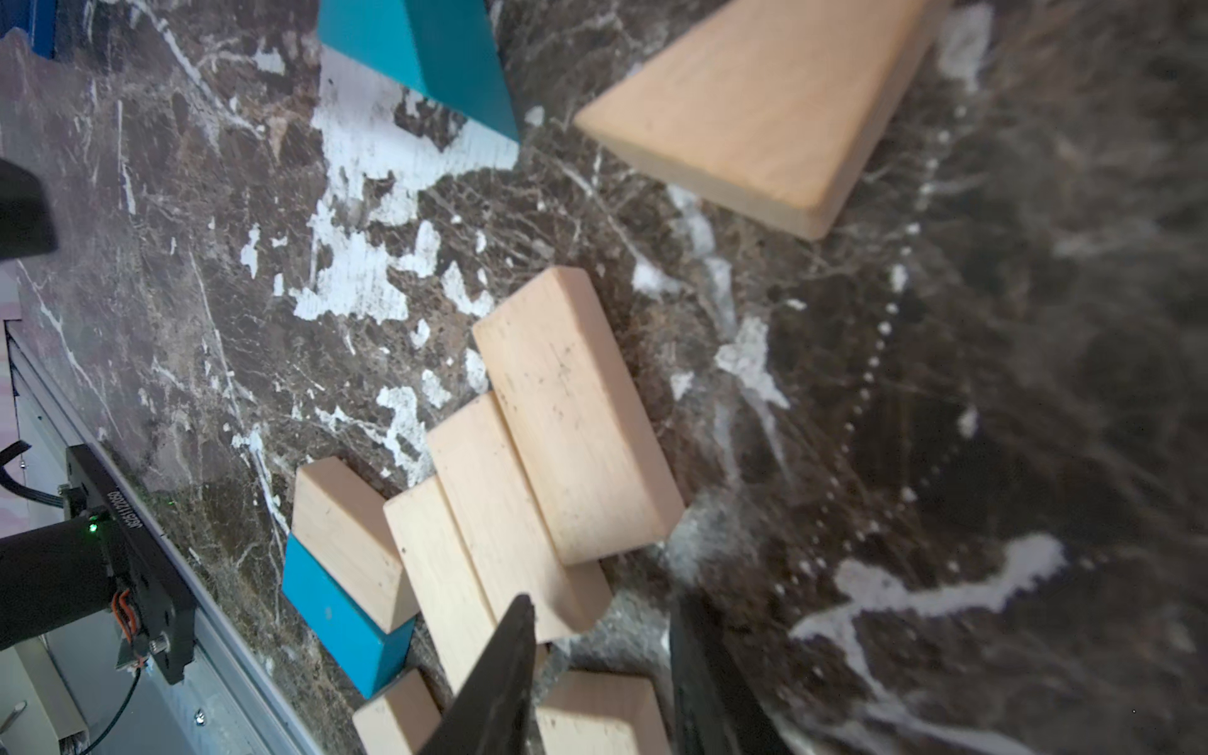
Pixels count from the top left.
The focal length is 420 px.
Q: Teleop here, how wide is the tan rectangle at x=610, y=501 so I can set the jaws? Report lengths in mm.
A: ~31mm
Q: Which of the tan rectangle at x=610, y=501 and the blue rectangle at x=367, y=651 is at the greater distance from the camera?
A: the blue rectangle
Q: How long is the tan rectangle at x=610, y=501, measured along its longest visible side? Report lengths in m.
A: ~0.059m
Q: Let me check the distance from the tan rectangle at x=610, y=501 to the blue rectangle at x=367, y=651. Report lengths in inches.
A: ~4.7in
